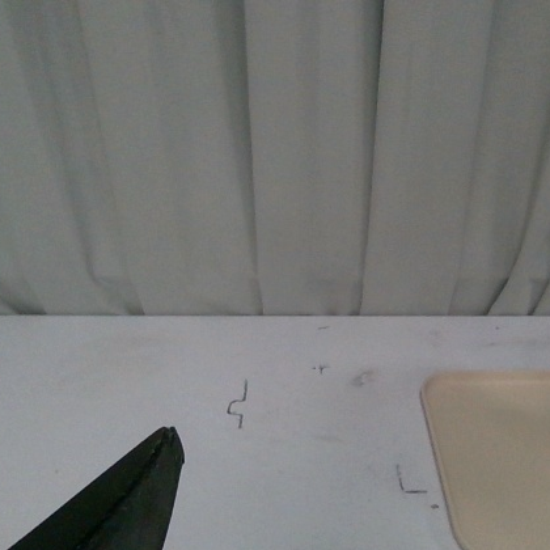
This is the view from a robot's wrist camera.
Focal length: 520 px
the plate located at <507, 460> lateral offset (cm; count right as positive) ... 14
depth to the plate located at <507, 460> (cm) ... 44
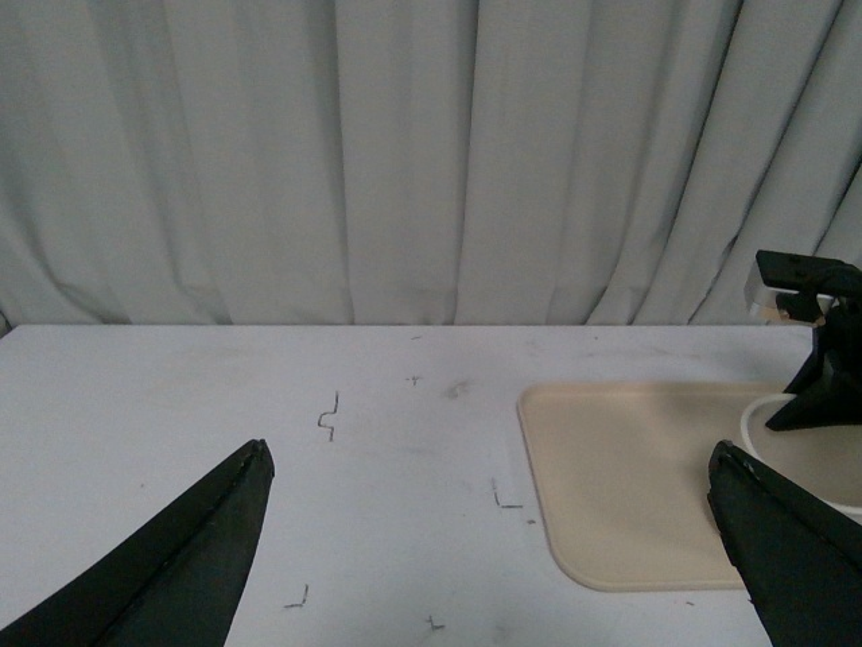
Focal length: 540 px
the plate located at <633, 472> lateral offset (cm; positive means right) ... 16
depth to the plate located at <633, 472> (cm) ... 44
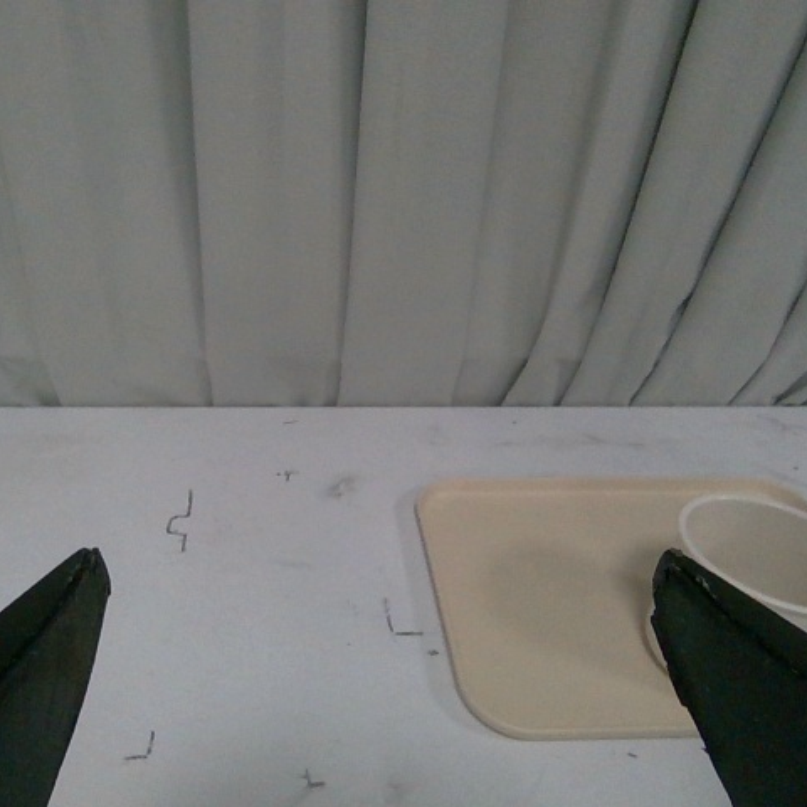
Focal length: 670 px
the plate located at <542, 589> lateral offset (cm; positive means right) ... 15
depth to the plate located at <542, 589> (cm) ... 44
